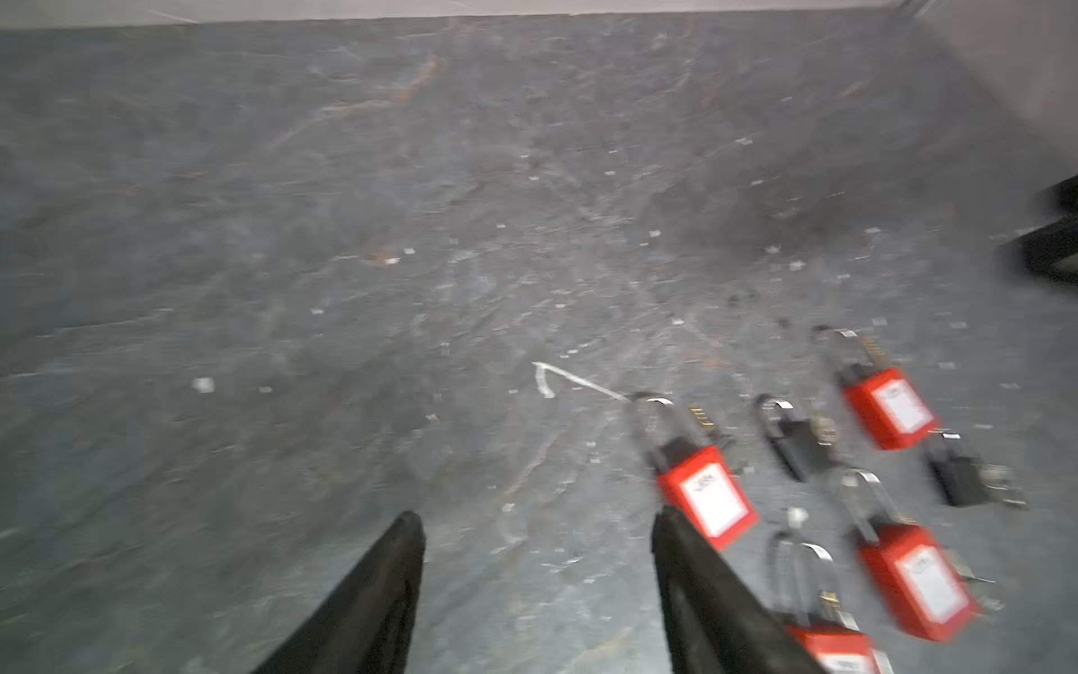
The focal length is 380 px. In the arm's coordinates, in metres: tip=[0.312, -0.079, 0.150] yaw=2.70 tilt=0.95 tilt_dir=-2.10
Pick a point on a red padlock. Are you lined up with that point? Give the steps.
Red padlock: pixel (708, 498)
Spot straight below the gripper: (502, 534)
Offset right in the picture ≈ 0.122 m
Offset up in the picture ≈ 0.017 m
Picture right, in the arm's axes = (cos(yaw), sin(yaw)) = (cos(2.70), sin(2.70)) = (-0.904, 0.427)
Picture up, in the arm's axes = (-sin(yaw), cos(yaw)) = (-0.427, -0.904)
Move = offset right * picture right + offset up * picture up = 0.122 * (-0.904, 0.427) + 0.017 * (-0.427, -0.904) = (-0.118, 0.037) m
Target = tip + move = (0.312, -0.079) + (-0.118, 0.037) = (0.194, -0.042) m
Distance to move = sqrt((-0.118)^2 + 0.037^2) = 0.124 m
Lined up (within 0.02 m)? 0.124 >= 0.02, so no
